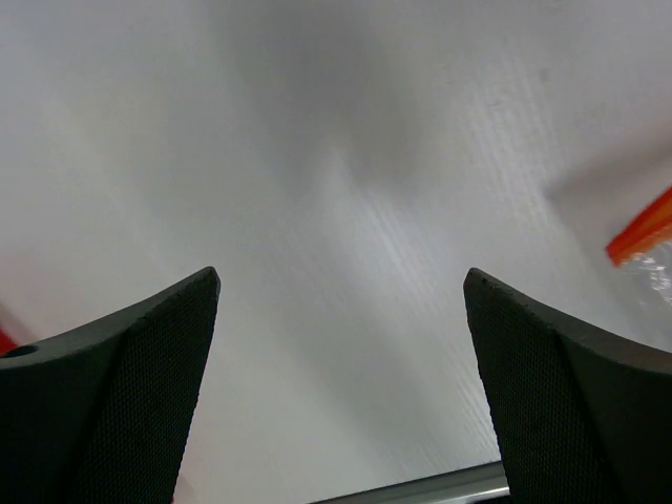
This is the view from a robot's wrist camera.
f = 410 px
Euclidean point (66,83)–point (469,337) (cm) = 30.2
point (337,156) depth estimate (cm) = 24.3
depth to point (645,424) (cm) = 6.2
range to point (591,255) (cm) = 24.5
